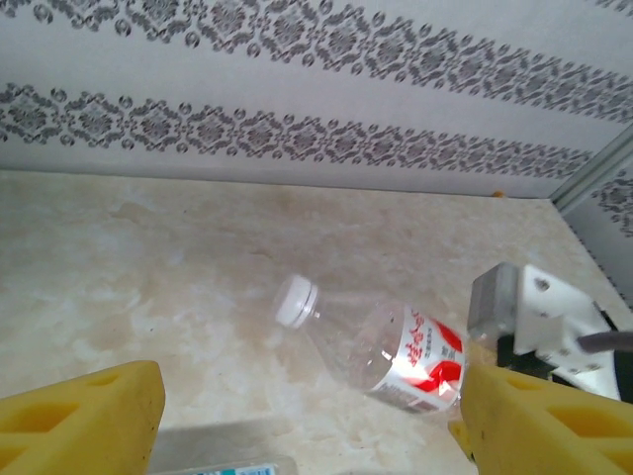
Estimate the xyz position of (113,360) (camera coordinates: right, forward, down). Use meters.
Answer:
(-0.174, 0.342, 0.106)

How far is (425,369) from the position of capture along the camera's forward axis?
23.5cm

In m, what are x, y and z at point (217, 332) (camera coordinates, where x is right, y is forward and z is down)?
(-0.093, 0.388, 0.091)

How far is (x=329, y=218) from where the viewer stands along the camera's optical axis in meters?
0.532

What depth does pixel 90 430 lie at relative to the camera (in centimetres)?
6.5

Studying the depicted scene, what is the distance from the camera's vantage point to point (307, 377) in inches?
15.33

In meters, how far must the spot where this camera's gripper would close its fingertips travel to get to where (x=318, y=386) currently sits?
0.314

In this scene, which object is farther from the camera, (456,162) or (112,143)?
(456,162)

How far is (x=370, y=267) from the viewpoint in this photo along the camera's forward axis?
0.501m

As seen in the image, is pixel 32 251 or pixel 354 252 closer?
pixel 32 251

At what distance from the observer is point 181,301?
0.396 m

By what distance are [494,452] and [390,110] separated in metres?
0.474

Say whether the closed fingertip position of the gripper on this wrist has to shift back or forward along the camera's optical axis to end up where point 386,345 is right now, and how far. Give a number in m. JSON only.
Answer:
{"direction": "forward", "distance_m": 0.144}

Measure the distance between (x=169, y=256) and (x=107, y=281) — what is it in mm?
66

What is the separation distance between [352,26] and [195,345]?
35.6 centimetres

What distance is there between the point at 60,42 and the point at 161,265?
0.732ft

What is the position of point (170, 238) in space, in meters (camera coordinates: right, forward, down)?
(-0.156, 0.434, -0.002)

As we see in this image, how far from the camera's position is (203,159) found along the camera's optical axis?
48.7 centimetres

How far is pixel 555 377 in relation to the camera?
0.174 metres

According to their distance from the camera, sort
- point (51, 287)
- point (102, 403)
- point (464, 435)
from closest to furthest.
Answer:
point (102, 403), point (464, 435), point (51, 287)

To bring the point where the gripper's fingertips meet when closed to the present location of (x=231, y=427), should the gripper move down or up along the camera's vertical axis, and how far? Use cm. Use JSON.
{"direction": "down", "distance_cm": 13.0}

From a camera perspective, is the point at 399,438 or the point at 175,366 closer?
the point at 175,366

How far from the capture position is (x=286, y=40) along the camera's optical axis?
38.9 centimetres

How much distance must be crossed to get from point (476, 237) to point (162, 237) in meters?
0.459

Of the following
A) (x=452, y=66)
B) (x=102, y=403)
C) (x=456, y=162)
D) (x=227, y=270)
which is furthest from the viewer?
(x=456, y=162)

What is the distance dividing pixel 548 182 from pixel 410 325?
656mm

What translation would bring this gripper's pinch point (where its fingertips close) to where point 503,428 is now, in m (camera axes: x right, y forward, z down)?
(0.037, -0.018, 0.003)
